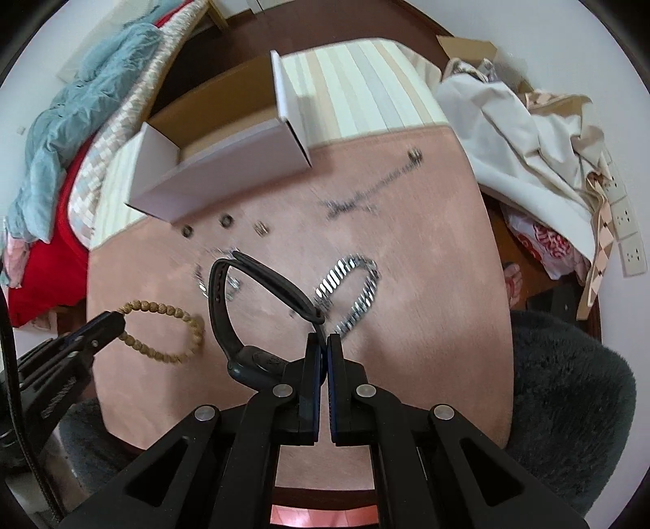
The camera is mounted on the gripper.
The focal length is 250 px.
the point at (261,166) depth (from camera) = 20.2 centimetres
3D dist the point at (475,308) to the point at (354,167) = 16.0 centimetres
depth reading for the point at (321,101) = 23.3 centimetres
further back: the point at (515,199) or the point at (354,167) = The point at (515,199)
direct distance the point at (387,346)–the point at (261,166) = 18.4 centimetres
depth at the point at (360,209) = 20.5 centimetres
